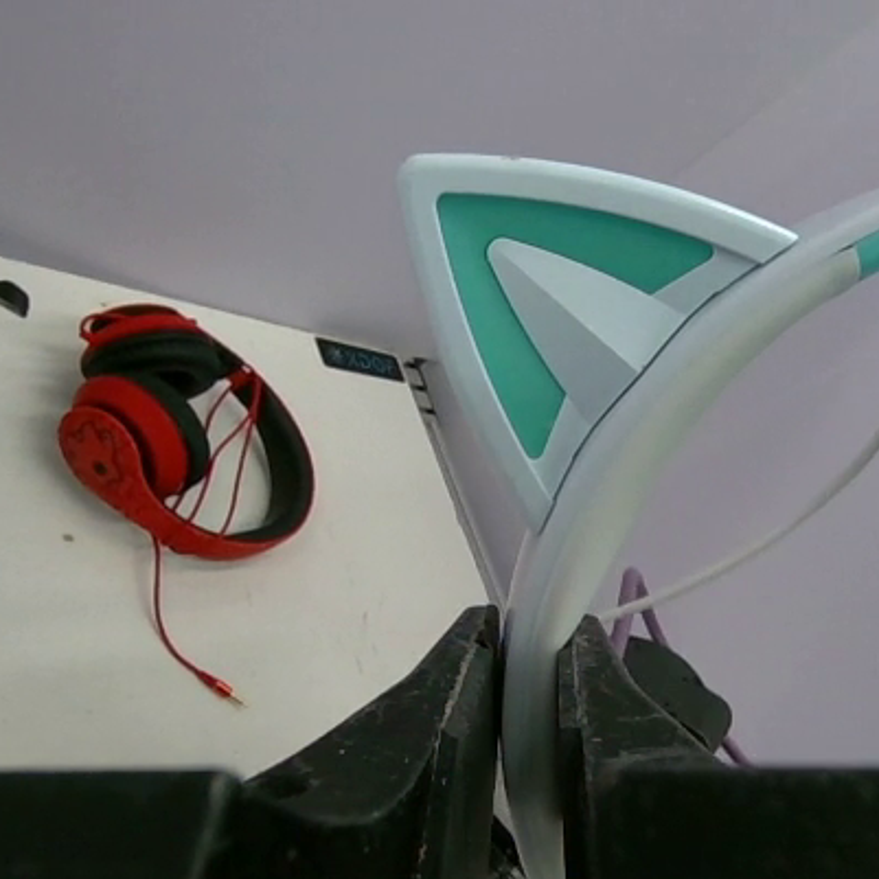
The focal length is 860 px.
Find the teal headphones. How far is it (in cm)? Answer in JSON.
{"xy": [603, 301], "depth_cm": 11.6}
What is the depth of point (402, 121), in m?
0.629
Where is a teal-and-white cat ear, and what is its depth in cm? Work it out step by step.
Position in the image: (564, 272)
Edges: (413, 160), (644, 365)
Span in the image = sqrt((644 - 413)**2 + (365 - 160)**2) = 309 px
Real span ~ 4.0 cm
Depth = focal length * real span / span in the image = 860 * 4.0 / 309 = 11.1 cm
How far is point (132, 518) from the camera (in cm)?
55.1
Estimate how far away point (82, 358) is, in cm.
56.5
